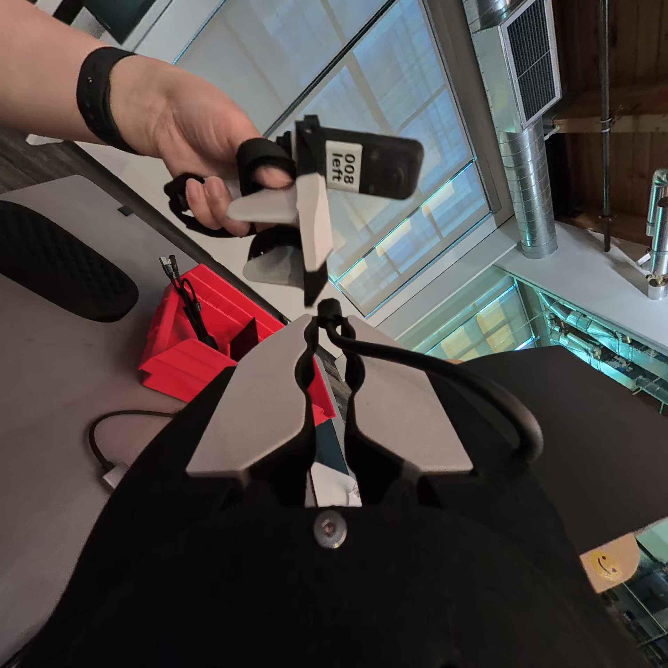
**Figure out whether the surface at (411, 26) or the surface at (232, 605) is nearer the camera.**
the surface at (232, 605)

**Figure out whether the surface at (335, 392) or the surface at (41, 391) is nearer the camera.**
the surface at (41, 391)

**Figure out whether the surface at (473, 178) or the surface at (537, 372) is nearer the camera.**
the surface at (537, 372)

